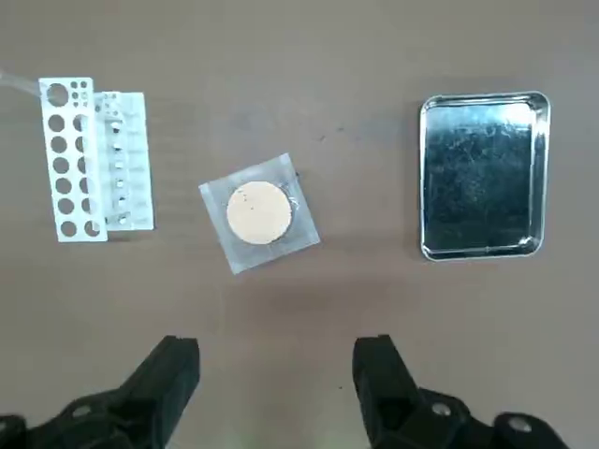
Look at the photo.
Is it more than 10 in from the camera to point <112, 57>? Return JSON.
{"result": true}
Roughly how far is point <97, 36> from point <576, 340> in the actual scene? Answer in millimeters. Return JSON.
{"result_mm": 954}
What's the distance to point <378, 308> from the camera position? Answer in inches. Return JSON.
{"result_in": 24.7}
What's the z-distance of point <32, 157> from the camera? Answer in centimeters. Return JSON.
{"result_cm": 58.2}
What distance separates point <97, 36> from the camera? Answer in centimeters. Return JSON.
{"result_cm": 55.4}
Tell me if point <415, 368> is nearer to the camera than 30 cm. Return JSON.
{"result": false}
